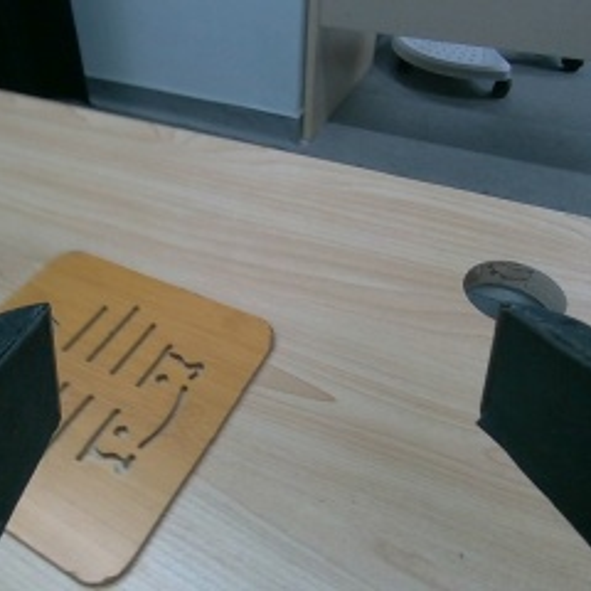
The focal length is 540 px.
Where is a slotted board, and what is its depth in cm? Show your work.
Pixel: (163, 350)
Endpoints: (10, 523), (165, 284)
Apparent size = √((165 - 10)² + (523 - 284)²) = 285 px
Real size ≈ 13.6 cm
Depth = focal length × real size / apparent size = 540 × 13.6 / 285 = 25.8 cm
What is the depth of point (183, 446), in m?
0.221
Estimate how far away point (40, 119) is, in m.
0.447
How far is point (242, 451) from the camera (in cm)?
22.1
